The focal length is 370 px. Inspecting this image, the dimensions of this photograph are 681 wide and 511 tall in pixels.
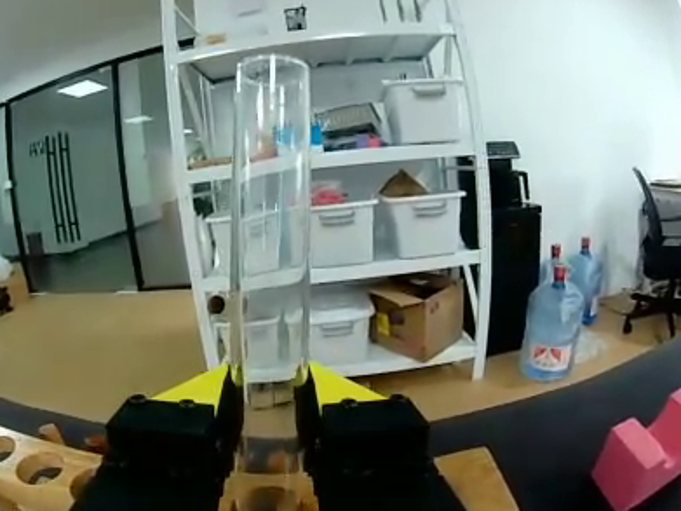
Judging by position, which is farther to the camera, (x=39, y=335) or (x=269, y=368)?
(x=39, y=335)

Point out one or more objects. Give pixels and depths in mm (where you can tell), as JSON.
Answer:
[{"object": "pink block", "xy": [655, 452]}, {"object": "wooden rack", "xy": [9, 464], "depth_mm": 82}, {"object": "clear test tube", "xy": [270, 210]}]

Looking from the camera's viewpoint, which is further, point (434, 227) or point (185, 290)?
point (185, 290)

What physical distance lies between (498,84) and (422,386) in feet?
5.104

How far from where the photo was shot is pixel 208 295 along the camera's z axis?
1362 mm

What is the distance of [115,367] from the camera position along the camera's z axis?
1763mm

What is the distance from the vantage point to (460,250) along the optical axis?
4.580 feet

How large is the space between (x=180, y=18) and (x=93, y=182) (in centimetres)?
236.0

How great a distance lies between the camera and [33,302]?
108.89 inches

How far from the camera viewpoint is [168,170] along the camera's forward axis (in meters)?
2.960

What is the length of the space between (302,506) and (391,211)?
50.02 inches

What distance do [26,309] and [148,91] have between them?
245.4 cm

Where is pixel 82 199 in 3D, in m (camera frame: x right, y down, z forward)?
(-2.497, -0.527, 2.933)

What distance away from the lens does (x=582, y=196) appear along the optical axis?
6.030ft

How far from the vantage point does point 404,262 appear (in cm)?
134.5

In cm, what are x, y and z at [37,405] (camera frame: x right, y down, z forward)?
(-149.0, 81.5, 128.5)

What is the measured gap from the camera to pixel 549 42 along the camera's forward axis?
1624 millimetres

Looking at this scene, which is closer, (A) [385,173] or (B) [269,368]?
(B) [269,368]
